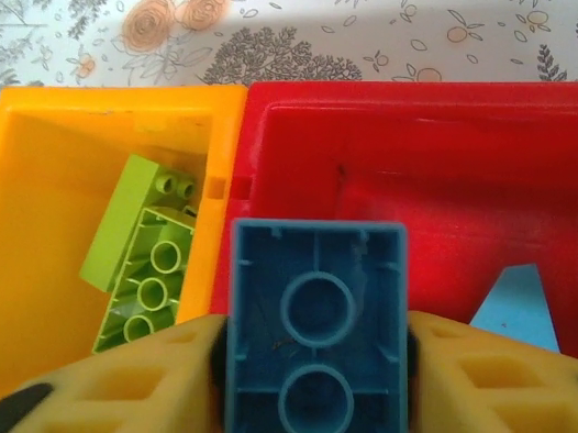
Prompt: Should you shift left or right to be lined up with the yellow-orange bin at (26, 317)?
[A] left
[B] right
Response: A

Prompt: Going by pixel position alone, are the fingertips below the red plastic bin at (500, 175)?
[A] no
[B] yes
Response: B

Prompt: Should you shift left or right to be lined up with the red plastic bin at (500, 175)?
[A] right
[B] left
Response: A

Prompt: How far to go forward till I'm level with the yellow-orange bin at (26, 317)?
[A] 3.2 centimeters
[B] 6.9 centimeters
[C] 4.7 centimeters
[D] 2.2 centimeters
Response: B

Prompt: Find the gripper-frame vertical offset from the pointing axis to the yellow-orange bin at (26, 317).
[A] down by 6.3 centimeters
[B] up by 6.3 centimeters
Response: A

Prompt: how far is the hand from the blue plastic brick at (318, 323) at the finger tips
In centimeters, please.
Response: 1.2 centimeters

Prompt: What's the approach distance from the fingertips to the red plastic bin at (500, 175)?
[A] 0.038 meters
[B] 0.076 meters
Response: B

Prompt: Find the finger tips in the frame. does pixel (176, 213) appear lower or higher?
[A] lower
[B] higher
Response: B

